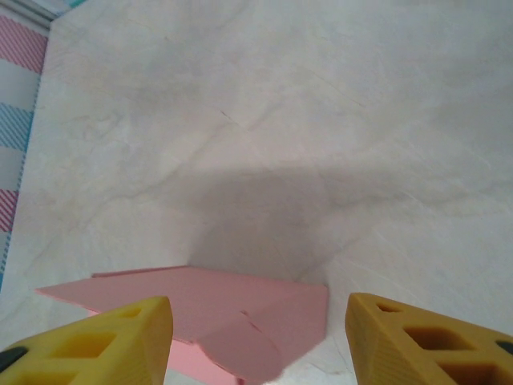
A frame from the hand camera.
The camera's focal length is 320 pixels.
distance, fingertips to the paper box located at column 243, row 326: 7 centimeters
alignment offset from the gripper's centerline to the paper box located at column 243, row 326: 1 centimeter left / 5 centimeters down
